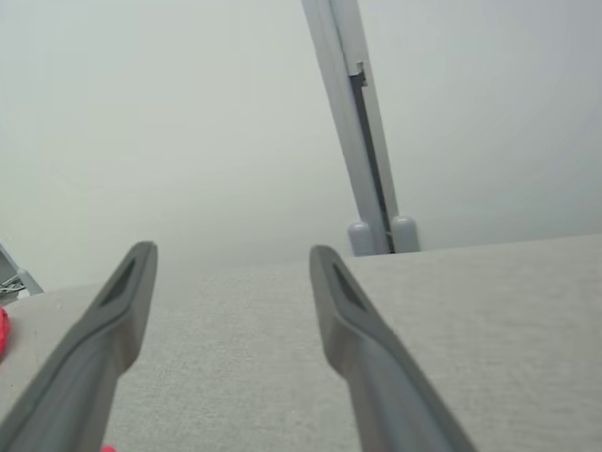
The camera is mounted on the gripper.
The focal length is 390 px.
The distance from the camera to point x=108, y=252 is 35 inches.
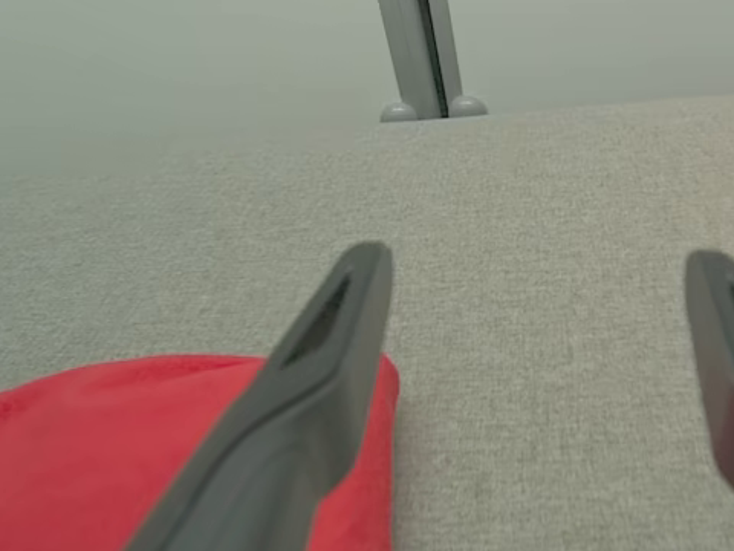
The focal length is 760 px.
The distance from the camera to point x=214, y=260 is 14 inches.
